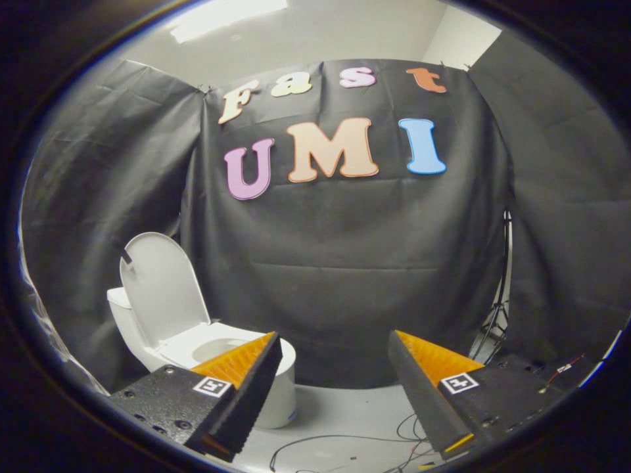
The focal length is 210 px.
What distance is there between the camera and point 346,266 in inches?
32.54

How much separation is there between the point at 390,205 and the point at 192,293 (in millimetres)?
945

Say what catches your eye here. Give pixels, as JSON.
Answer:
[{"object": "white toilet", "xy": [156, 345]}, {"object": "pale floor", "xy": [341, 407]}]

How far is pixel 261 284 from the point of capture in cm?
93.8

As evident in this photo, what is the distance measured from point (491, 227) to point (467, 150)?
0.406 m

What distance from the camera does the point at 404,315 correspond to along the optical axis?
2.481ft

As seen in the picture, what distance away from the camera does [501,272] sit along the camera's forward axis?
643 millimetres

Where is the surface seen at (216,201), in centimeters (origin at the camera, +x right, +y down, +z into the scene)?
(-53.0, -21.4, 102.5)

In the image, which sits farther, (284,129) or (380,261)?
(284,129)

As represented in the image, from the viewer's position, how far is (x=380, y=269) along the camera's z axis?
786 mm

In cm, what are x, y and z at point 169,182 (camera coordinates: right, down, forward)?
(-84.6, -34.9, 95.0)

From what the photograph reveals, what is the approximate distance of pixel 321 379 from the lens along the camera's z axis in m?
0.856

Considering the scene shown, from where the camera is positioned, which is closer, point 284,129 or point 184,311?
point 184,311

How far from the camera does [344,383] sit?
0.825 meters

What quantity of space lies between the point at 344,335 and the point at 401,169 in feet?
2.766

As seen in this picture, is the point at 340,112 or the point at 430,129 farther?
the point at 340,112

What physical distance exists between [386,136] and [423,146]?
0.171m

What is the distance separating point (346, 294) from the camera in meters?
0.824
